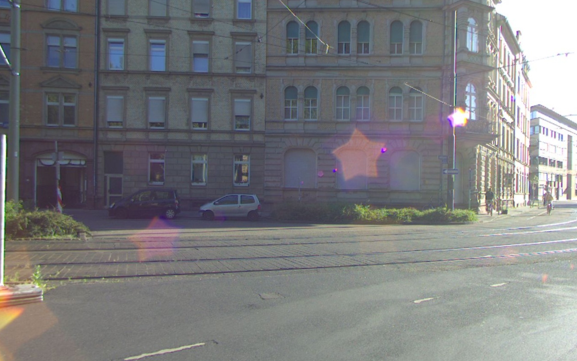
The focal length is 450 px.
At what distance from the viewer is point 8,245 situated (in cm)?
929

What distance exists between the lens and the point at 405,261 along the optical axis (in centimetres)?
867

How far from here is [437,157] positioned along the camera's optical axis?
29377 millimetres

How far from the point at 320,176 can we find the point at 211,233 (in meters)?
17.4

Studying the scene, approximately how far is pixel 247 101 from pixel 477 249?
21.2 m

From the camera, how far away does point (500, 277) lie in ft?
24.3

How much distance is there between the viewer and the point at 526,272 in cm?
799

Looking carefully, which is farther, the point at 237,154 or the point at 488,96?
the point at 488,96

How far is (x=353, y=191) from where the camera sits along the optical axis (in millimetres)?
29696

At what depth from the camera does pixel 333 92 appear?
29917 mm

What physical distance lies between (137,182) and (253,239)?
64.8ft

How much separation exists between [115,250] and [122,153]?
69.9 feet

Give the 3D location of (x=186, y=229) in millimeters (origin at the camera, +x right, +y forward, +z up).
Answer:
(-3175, 13825, -1459)

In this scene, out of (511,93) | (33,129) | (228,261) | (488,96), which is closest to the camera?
(228,261)

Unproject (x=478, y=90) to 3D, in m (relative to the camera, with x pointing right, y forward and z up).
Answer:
(12.36, 29.55, 5.61)

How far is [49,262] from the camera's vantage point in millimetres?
7699

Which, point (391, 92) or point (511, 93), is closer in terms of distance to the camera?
point (391, 92)

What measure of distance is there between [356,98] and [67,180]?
79.0ft

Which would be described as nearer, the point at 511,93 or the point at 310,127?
the point at 310,127

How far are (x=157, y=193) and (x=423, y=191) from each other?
16864 millimetres

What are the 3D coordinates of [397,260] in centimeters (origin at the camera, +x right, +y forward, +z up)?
(223, 919, -157)

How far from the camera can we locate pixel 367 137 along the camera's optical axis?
2957 cm

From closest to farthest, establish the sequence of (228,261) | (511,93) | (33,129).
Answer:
(228,261), (33,129), (511,93)
